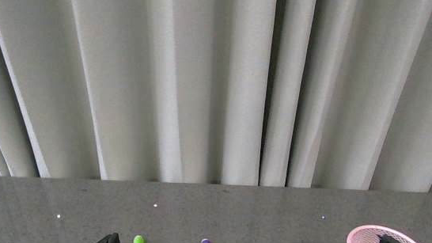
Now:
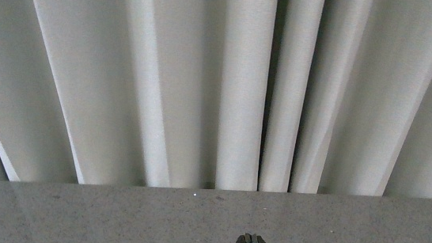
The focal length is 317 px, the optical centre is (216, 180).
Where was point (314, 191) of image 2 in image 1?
[308, 186]
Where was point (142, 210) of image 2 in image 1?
[159, 201]
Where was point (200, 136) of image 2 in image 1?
[209, 137]
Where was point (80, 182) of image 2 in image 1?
[103, 178]
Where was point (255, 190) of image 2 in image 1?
[257, 185]
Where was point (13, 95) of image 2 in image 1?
[50, 101]
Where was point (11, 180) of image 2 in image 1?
[42, 176]
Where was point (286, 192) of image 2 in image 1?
[284, 186]
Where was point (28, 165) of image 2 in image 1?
[57, 162]
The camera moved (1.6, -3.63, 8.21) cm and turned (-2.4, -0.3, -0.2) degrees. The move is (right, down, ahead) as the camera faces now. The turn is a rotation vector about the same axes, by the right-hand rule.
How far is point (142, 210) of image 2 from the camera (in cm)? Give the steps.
Same point in image 1: (159, 201)
Lens distortion: small
Corrected for the turn = (159, 201) rotated by (2.4, 0.3, 0.2) degrees = (161, 187)
Shift in y = 187 - 210 = -23 px
Pixels from centre = 187 - 180 = 7 px
Depth = (focal length · move down - pixels from centre · move ahead) / shift = (317 · (-3.63) - 7 · 8.21) / (-23) = (-1150.71 - 57.47) / (-23) = -1208.18 / (-23) = 52.5 cm
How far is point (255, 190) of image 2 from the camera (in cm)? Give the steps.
Same point in image 1: (257, 185)
Lens distortion: small
Corrected for the turn = (257, 185) rotated by (2.4, 0.3, 0.2) degrees = (259, 172)
Shift in y = 172 - 190 = -18 px
Pixels from centre = 172 - 180 = -8 px
Depth = (focal length · move down - pixels from centre · move ahead) / shift = (317 · (-3.63) - (-8) · 8.21) / (-18) = (-1150.71 - (-65.68)) / (-18) = -1085.03 / (-18) = 60.3 cm
